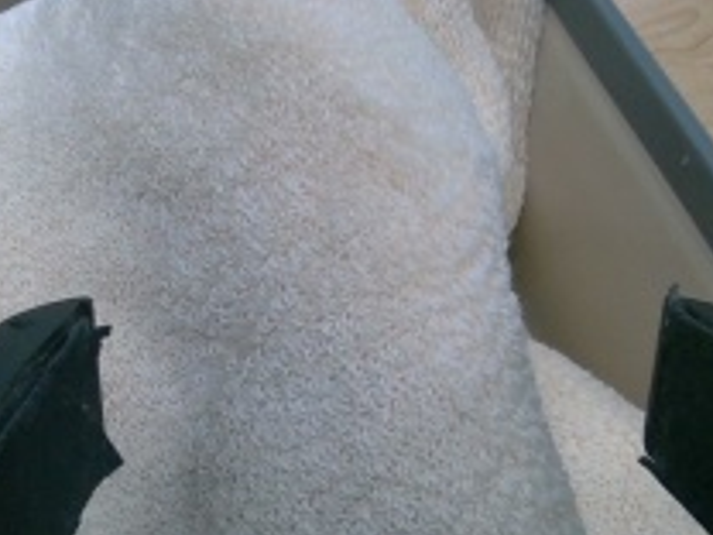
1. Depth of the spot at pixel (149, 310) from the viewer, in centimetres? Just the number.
12.7
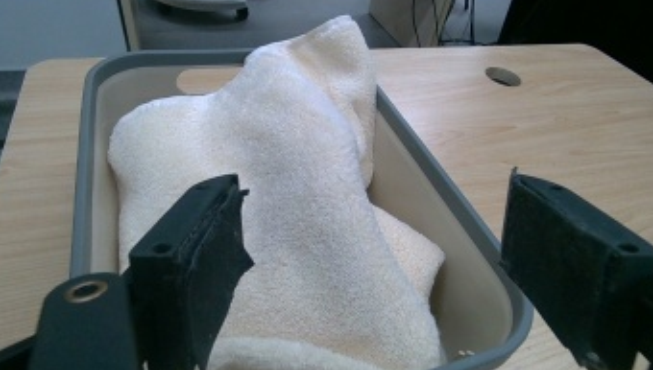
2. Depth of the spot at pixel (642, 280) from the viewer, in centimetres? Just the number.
6.7
